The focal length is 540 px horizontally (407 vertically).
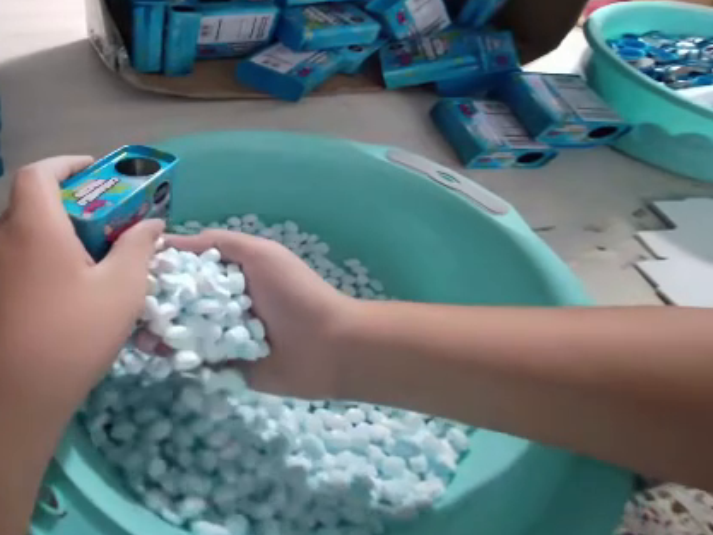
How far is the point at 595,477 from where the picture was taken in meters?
0.30

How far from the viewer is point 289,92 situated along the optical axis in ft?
1.68

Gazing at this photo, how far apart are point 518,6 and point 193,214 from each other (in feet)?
1.74

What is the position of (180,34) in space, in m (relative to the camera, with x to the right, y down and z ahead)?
(-0.155, -0.284, 0.443)

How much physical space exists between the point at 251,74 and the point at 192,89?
6.6 cm

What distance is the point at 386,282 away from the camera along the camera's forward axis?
1.453 feet

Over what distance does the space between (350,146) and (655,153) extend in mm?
395

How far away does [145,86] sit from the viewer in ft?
1.45

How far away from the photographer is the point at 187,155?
1.251ft

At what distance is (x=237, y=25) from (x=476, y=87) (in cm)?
28.2

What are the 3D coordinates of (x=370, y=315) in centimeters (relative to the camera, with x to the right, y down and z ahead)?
(0.3, 2.5, 26.4)

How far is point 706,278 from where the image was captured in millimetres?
561

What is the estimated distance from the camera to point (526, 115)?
57.1cm

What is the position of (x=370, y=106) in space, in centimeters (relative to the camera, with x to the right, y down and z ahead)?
(1.9, -22.2, 57.1)

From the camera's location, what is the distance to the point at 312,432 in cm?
35.0

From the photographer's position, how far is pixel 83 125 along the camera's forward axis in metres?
0.45
